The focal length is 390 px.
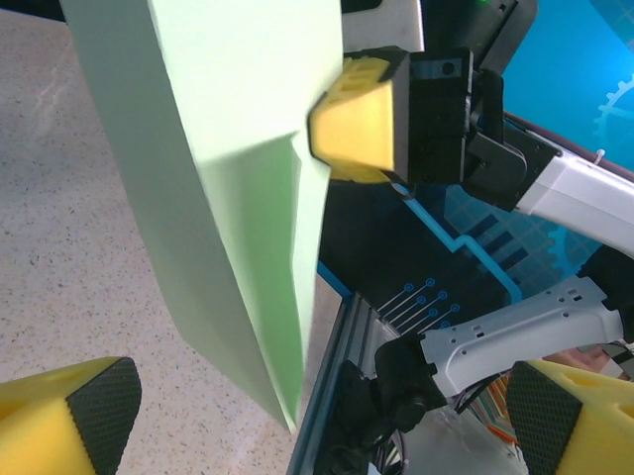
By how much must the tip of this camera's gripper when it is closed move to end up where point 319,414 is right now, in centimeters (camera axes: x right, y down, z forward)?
(0.2, 18.9, 39.2)

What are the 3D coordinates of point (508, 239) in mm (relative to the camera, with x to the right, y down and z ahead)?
(355, 6, 711)

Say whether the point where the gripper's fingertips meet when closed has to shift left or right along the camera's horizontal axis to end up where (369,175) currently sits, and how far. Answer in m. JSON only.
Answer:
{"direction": "right", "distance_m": 0.022}

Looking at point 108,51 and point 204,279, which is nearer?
point 108,51

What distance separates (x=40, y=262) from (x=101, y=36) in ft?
1.116

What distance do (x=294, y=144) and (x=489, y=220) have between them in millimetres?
662

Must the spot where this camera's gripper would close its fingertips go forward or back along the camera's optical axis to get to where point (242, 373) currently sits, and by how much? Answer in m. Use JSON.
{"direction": "forward", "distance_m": 0.034}

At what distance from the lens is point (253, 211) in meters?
0.109

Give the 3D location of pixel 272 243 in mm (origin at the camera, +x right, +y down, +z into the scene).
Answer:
(-13, 2, 111)

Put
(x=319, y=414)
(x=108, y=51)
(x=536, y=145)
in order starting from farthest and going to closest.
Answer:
(x=319, y=414), (x=536, y=145), (x=108, y=51)

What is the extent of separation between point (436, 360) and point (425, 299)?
0.357 meters

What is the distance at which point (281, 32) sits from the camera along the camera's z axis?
12.2cm

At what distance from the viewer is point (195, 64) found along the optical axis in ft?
0.306

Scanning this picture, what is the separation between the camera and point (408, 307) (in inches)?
30.99

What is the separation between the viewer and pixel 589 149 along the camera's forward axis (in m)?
0.611

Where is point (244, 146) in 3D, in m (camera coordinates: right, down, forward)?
(-0.020, -0.025, 0.108)

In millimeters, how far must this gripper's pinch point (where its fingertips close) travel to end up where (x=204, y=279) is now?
47

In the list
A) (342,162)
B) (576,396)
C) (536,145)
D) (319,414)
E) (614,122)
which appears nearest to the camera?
(576,396)

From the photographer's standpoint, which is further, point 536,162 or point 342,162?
point 536,162

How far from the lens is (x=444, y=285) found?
0.759 metres

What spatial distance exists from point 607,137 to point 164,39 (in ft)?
2.383

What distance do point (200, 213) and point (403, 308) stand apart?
2.408ft

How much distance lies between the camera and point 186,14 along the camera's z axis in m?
0.090

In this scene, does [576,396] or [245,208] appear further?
[245,208]

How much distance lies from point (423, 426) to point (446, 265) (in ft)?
0.953

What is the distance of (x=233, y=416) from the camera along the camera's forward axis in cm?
39.6

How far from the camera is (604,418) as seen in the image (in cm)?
6.3
